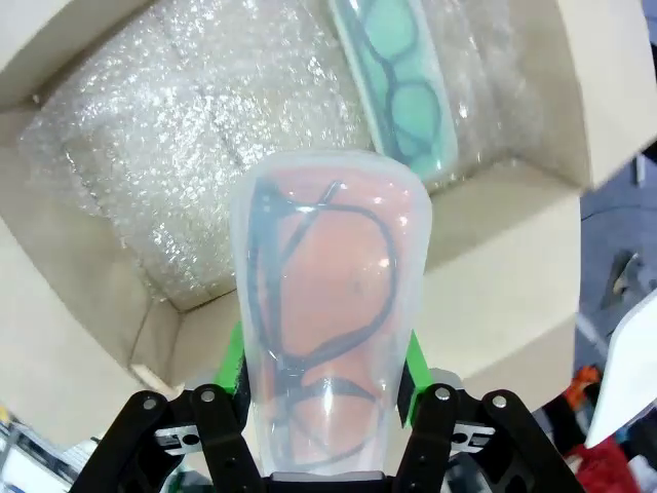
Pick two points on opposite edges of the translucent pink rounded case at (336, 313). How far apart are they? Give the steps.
Real span ≈ 5.7 cm
Edge pixels: (241, 313), (414, 313)
Span in the image = 414 - 241 = 173 px
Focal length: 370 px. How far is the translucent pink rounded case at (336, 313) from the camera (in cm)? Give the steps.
Depth = focal length × real span / span in the image = 370 × 5.7 / 173 = 12.2 cm
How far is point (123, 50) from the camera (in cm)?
21.1
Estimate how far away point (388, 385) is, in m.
0.125
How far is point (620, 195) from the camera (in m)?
1.385
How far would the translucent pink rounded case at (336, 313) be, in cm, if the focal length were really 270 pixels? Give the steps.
Depth = focal length × real span / span in the image = 270 × 5.7 / 173 = 8.9 cm
